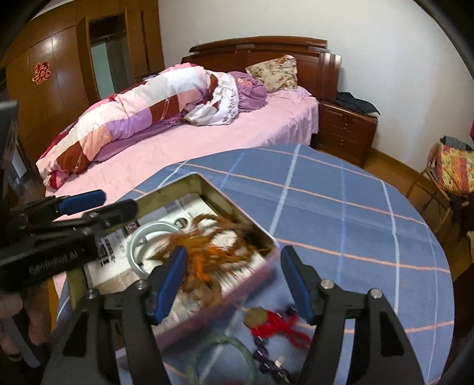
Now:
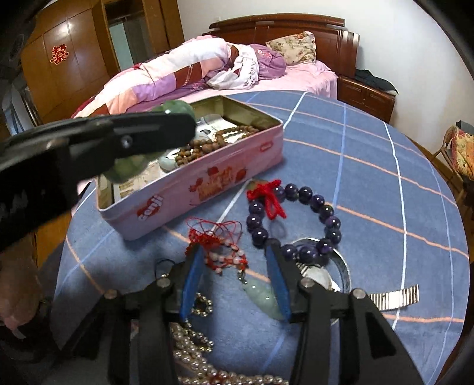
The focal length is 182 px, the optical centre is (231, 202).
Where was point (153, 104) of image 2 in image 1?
[127, 142]
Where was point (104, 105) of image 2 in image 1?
[78, 143]
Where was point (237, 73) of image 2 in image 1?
[216, 107]
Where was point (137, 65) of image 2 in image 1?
[113, 96]
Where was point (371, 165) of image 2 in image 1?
[371, 261]
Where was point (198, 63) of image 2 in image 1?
[176, 96]
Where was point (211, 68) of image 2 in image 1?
[189, 101]
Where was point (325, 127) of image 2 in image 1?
[323, 211]
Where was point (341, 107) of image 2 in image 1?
[337, 170]
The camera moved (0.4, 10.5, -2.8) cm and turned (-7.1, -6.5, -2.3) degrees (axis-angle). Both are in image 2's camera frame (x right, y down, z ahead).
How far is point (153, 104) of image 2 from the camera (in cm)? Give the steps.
In image 1: (127, 142)
Lens distortion: too large to triangulate
Depth by eye ≈ 77.0 cm
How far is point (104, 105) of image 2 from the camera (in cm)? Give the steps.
In image 1: (78, 143)
Lens distortion: too large to triangulate
Depth by eye ≈ 63.2 cm
